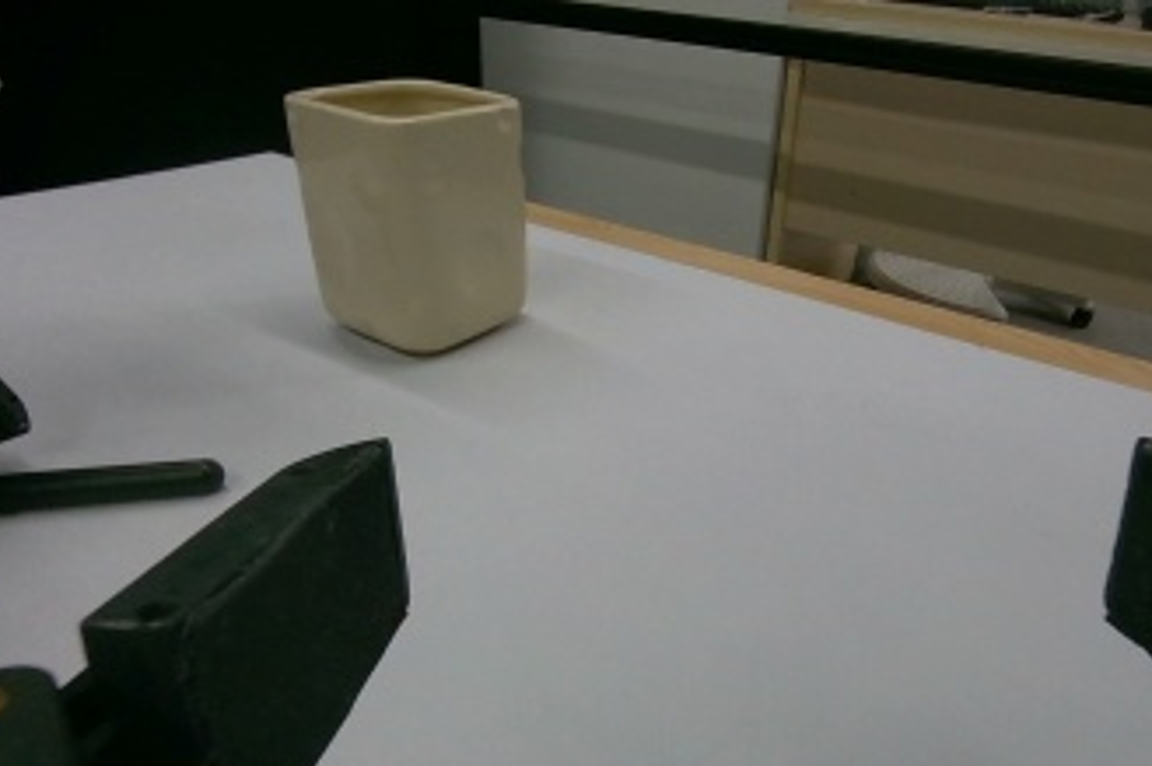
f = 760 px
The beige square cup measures 9 cm across.
